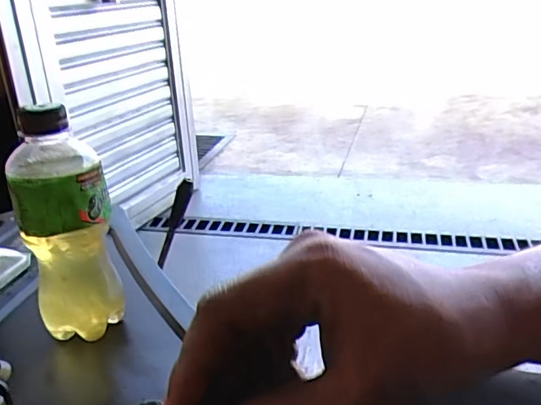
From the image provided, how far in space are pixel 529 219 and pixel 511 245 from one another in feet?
0.830

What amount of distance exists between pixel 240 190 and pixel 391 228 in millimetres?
737

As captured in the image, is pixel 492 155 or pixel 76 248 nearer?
pixel 76 248

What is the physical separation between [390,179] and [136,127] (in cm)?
110.0

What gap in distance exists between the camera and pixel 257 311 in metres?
0.196

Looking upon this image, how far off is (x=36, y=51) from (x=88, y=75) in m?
0.315

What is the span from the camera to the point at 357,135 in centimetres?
288.9

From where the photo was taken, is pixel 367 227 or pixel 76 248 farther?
pixel 367 227

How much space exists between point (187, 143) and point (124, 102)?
441 mm

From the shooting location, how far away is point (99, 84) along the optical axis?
1923 mm

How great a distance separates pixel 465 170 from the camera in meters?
2.275

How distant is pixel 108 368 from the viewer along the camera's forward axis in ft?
1.147

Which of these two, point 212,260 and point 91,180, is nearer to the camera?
point 91,180

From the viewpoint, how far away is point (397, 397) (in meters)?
0.199

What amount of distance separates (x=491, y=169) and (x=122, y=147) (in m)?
1.585

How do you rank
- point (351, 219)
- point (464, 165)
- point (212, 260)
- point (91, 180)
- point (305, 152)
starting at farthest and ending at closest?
point (305, 152) → point (464, 165) → point (351, 219) → point (212, 260) → point (91, 180)

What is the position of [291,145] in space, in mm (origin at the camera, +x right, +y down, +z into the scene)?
(114, -315, 2832)

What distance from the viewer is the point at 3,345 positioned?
37.9 cm

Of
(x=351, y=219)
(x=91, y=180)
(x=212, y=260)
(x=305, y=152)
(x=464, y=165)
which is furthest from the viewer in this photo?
(x=305, y=152)

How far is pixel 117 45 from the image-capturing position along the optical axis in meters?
2.059

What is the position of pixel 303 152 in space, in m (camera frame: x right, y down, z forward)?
(0.176, -0.261, 2.696)

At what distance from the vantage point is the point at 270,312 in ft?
0.647

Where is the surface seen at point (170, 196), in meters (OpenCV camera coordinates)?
(-0.417, -0.024, 2.134)
